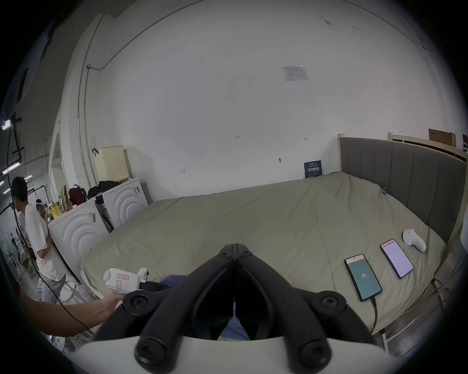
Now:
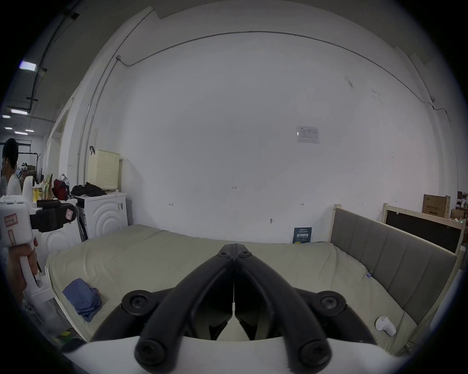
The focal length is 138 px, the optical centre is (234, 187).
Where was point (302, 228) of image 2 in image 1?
[311, 162]
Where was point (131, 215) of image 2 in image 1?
[149, 194]
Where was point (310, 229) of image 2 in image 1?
[319, 162]
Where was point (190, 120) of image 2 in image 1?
[178, 90]
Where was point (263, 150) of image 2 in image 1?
[256, 96]
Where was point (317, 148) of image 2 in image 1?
[307, 84]
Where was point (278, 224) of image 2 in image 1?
[287, 162]
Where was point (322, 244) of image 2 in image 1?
[334, 174]
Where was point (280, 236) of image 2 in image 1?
[291, 173]
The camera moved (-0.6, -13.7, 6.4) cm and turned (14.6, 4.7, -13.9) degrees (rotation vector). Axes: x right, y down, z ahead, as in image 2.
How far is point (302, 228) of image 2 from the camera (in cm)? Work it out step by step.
Same point in image 1: (311, 162)
Lens distortion: too large to triangulate
Depth ≈ 112.1 cm
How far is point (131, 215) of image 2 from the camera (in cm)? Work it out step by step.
Same point in image 1: (149, 194)
Lens distortion: too large to triangulate
Depth ≈ 140.1 cm
